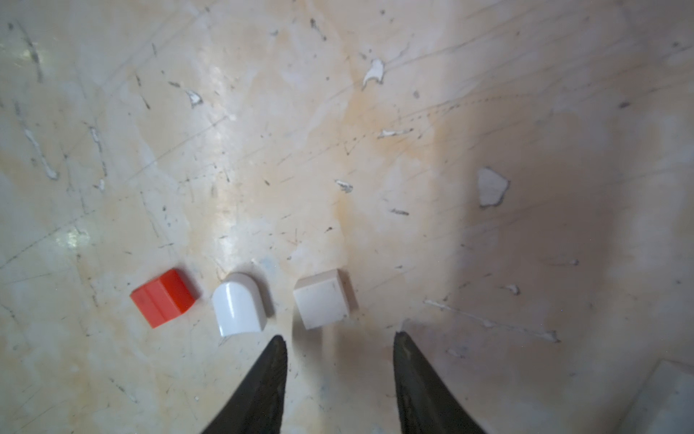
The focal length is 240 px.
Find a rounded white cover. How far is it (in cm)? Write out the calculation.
Pixel: (240, 304)
Edge pixels: (214, 310), (262, 299)
Span in pixels = √((262 − 214)² + (310 − 299)²) = 49 px
True span ≈ 1.8 cm
Depth = focal length × true span / span in pixels = 240 × 1.8 / 49 = 8.8 cm
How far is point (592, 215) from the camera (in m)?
0.088
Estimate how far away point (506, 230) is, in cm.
9.1
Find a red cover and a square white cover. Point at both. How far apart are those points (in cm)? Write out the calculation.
Red cover: at (163, 297), depth ≈ 9.3 cm
Square white cover: at (322, 298), depth ≈ 9.1 cm
Difference in the image plane ≈ 6.1 cm
Depth difference = 9.3 − 9.1 = 0.2 cm
Straight-line distance = √(difference in the image plane² + depth difference²) = √(6.1² + 0.2²) = 6.1 cm
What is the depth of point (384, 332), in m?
0.102
